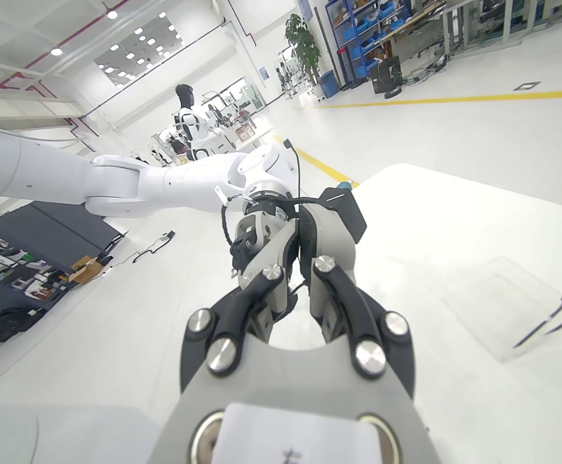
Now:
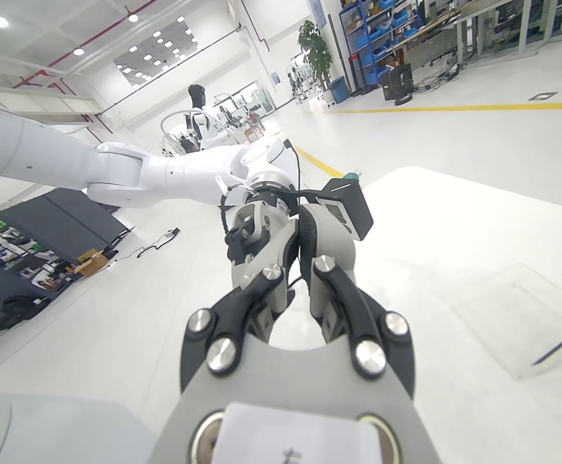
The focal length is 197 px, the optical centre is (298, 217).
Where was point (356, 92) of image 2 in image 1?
[346, 86]
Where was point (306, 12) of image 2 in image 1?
[291, 5]
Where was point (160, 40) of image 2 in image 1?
[142, 37]
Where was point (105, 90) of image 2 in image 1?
[87, 91]
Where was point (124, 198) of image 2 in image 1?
[124, 210]
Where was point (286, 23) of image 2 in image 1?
[271, 16]
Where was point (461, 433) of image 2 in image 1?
[453, 413]
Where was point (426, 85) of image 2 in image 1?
[415, 77]
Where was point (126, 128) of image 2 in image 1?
[112, 130]
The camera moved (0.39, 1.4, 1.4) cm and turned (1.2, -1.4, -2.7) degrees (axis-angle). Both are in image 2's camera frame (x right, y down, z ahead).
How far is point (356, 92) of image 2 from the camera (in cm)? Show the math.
In image 1: (346, 86)
Lens distortion: small
Without the rotation = (346, 86) rotated by (-1.2, 1.4, 2.7) degrees = (356, 94)
Parallax in y = 94 - 92 = 2 px, too small to triangulate
Estimated depth: about 457.4 cm
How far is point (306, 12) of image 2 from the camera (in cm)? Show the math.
In image 1: (291, 5)
Lens distortion: small
Without the rotation = (291, 5) rotated by (-1.2, 1.4, 2.7) degrees = (306, 14)
Parallax in y = 14 - 12 = 2 px, too small to triangulate
Estimated depth: about 486.9 cm
